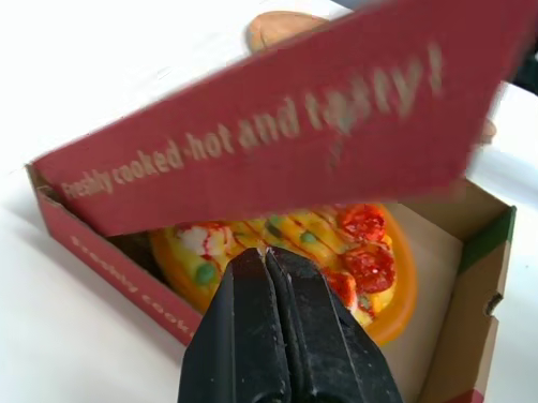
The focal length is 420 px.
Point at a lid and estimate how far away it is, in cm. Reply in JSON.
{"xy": [365, 108], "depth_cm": 9.6}
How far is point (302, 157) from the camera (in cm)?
11.4
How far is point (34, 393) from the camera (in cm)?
18.5
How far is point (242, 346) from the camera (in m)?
0.062
